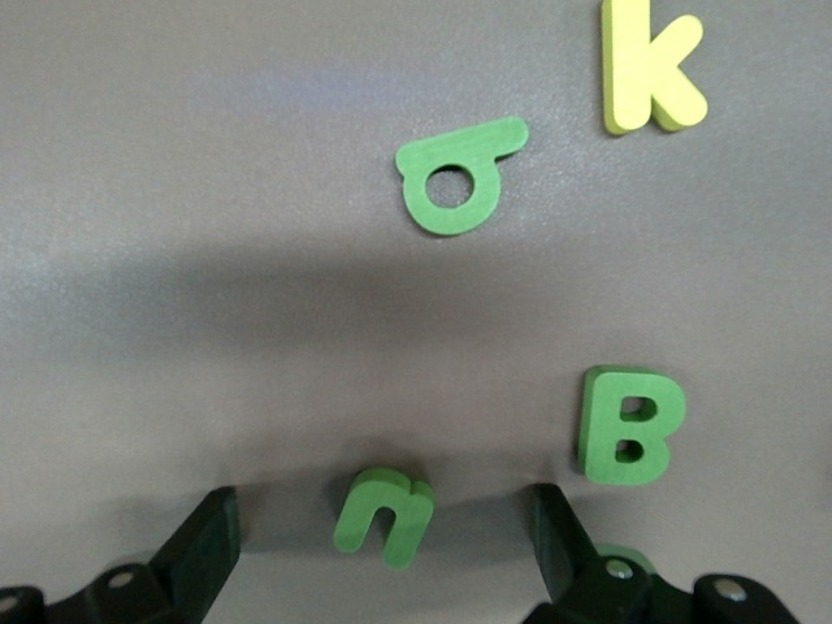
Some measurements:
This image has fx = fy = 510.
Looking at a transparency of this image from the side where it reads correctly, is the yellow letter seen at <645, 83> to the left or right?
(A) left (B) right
B
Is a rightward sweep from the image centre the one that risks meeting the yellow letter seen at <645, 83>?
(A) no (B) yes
B
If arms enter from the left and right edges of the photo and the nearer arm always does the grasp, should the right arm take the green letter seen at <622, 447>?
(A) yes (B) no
A
